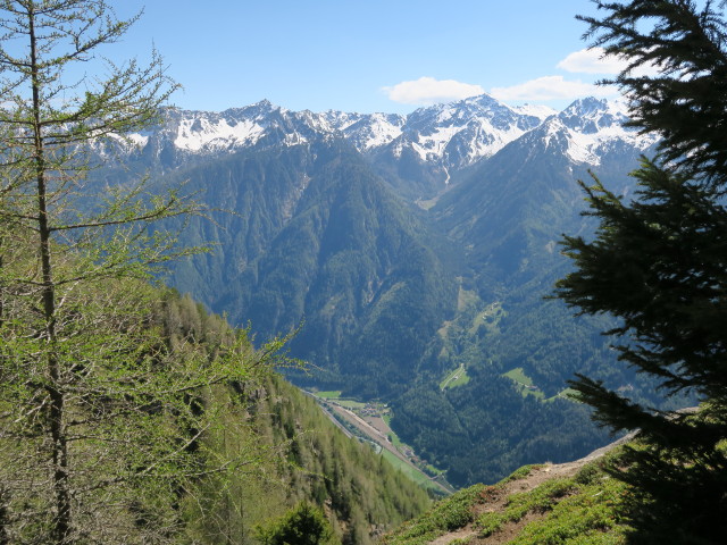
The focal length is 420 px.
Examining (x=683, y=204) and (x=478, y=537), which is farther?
(x=478, y=537)

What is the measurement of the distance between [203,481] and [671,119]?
35.1 feet

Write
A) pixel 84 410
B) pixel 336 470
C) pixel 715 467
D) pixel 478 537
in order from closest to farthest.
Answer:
pixel 715 467
pixel 84 410
pixel 478 537
pixel 336 470

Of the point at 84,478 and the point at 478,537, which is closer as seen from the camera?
the point at 84,478

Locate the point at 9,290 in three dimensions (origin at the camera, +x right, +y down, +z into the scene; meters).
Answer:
(-6.73, 0.33, 7.95)

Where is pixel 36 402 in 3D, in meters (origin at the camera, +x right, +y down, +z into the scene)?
(-6.57, 2.62, 8.41)

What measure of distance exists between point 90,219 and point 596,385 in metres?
10.0

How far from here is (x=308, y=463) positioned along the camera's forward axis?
57.8 meters

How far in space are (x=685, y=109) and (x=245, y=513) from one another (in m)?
28.9

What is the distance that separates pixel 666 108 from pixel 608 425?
17.6 feet

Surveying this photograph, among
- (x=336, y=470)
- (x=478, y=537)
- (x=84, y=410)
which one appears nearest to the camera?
(x=84, y=410)

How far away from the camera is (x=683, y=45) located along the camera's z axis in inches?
275

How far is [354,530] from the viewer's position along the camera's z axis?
53.9 metres

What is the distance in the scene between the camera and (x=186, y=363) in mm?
8555

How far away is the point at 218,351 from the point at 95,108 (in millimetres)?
5385

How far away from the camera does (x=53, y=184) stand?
850 centimetres

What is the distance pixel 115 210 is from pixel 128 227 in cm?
81

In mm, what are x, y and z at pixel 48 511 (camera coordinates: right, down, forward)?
(-5944, 4509, 7879)

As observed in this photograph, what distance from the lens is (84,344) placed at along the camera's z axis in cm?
744

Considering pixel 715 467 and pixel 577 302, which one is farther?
pixel 577 302

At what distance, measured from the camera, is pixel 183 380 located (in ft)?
26.8

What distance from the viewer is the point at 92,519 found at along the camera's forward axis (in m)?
8.13

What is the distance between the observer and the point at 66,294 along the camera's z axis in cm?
816
